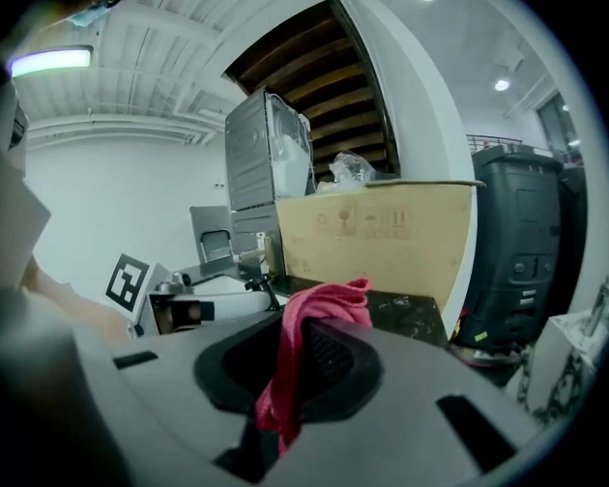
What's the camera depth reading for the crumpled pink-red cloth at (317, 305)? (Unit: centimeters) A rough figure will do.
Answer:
10 centimeters
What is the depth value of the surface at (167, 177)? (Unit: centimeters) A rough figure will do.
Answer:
151 centimeters
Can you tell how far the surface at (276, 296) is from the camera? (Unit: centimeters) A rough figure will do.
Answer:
40 centimeters
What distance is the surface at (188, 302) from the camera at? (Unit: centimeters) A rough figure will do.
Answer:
11 centimeters
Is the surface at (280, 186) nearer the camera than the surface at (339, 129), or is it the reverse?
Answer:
the surface at (280, 186)
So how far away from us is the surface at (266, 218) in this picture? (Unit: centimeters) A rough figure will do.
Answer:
87 centimeters
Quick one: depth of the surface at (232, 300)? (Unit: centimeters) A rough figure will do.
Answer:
13 centimeters
